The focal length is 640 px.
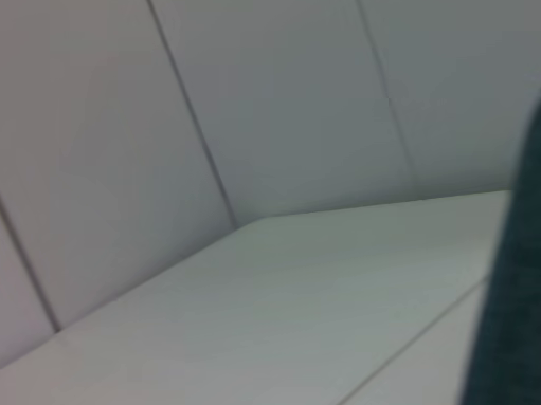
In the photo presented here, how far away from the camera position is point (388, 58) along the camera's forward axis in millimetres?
836

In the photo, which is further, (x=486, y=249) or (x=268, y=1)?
(x=268, y=1)

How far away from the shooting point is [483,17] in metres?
0.730

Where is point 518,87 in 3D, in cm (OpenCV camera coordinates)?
(27.1, -12.7, 73.0)

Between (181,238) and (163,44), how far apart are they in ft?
1.035

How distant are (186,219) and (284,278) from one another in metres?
0.359

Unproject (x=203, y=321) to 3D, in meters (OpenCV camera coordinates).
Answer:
(-0.073, 0.130, 0.696)

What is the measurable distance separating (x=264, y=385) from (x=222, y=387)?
0.140 ft

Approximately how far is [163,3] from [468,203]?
58.7 cm

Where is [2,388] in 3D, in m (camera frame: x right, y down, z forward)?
(-0.316, 0.220, 0.750)

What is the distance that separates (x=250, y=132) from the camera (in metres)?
1.047

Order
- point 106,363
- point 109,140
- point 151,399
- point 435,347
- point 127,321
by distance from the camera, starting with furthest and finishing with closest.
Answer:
point 109,140
point 127,321
point 106,363
point 151,399
point 435,347

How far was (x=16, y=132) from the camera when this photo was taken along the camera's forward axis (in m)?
0.884

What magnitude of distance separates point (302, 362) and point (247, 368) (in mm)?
53

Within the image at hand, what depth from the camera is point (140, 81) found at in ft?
3.313

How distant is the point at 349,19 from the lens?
2.791ft

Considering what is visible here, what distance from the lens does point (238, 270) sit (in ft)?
2.770

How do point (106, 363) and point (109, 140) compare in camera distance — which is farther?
point (109, 140)

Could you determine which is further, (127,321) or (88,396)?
(127,321)

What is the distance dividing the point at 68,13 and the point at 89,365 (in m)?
0.523

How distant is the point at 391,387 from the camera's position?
42.5 centimetres

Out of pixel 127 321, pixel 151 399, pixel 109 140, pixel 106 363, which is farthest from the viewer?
pixel 109 140

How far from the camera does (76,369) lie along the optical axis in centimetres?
71.0
